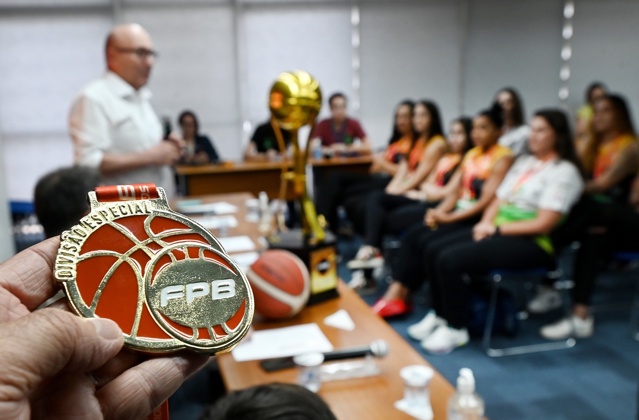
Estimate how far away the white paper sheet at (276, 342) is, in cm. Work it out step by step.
Opposite edges: (231, 351), (326, 337)
True size ≈ 29.4 cm
Size in the image = sqrt((326 - 231)^2 + (351 - 337)^2) = 96 px
Focal length ≈ 520 px
Distance = focal length * true size / size in the image = 520 * 29.4 / 96 = 159.2 cm
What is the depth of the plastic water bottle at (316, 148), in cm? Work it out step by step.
Opposite edges: (316, 137), (316, 159)
True size ≈ 23.6 cm
Size in the image = 159 - 137 = 22 px
Distance = focal length * true size / size in the image = 520 * 23.6 / 22 = 557.8 cm
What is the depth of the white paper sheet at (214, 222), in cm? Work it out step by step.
Opposite edges: (194, 220), (236, 219)
True size ≈ 24.6 cm
Size in the image = sqrt((236 - 194)^2 + (220 - 219)^2) = 42 px
Distance = focal length * true size / size in the image = 520 * 24.6 / 42 = 304.6 cm
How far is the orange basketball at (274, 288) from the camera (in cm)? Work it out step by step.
Opposite edges: (278, 249), (278, 318)
True size ≈ 22.9 cm
Size in the image = 318 - 249 = 69 px
Distance = focal length * true size / size in the image = 520 * 22.9 / 69 = 172.6 cm
